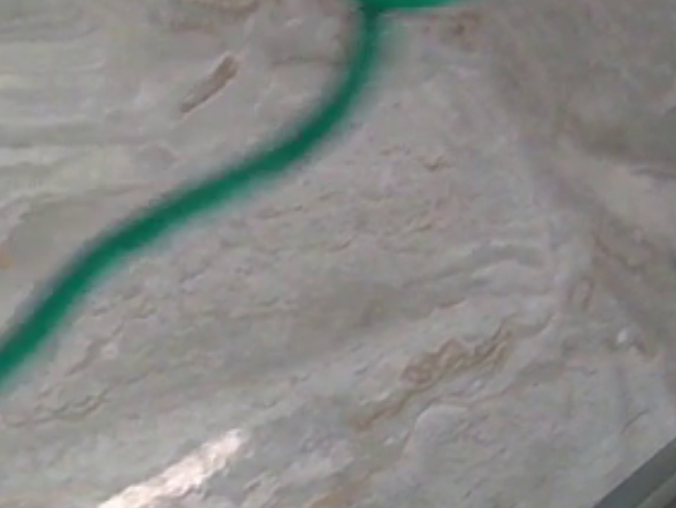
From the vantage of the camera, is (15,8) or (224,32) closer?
(15,8)

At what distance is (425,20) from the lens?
0.316 m

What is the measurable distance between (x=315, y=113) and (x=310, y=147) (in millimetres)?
11

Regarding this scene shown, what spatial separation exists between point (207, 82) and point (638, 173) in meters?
0.204

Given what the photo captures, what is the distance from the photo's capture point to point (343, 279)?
29.6cm

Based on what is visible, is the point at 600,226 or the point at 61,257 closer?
the point at 61,257

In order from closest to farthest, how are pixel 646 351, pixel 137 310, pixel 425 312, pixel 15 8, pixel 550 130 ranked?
pixel 15 8 < pixel 137 310 < pixel 425 312 < pixel 550 130 < pixel 646 351

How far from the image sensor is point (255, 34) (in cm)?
27.3

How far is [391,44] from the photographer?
1.005ft

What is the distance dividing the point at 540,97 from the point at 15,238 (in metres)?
0.205

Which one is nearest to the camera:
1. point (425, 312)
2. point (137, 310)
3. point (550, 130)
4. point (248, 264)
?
point (137, 310)

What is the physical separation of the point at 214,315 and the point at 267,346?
0.068 ft

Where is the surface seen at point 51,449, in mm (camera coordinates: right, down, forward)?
(-73, 49, 238)

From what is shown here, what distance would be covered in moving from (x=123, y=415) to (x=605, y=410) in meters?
0.206

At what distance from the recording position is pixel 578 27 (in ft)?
1.201

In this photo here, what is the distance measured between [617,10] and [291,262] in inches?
7.43

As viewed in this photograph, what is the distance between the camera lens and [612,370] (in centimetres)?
38.1

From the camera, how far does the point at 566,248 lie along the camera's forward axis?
0.362m

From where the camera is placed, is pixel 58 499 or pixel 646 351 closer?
pixel 58 499

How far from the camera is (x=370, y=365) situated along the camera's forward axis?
0.303 meters

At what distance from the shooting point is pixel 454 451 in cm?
32.6

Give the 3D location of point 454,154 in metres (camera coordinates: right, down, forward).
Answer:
(0.039, -0.034, 0.325)

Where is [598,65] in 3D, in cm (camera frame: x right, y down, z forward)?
(10.2, -7.4, 37.3)
